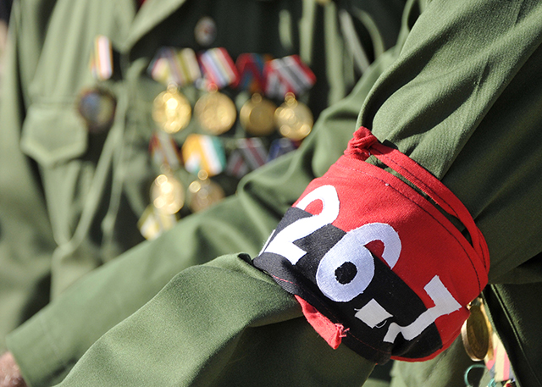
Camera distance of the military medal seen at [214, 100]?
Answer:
25.7 inches
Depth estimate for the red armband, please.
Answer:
14.7 inches
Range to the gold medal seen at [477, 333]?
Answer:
16.8 inches
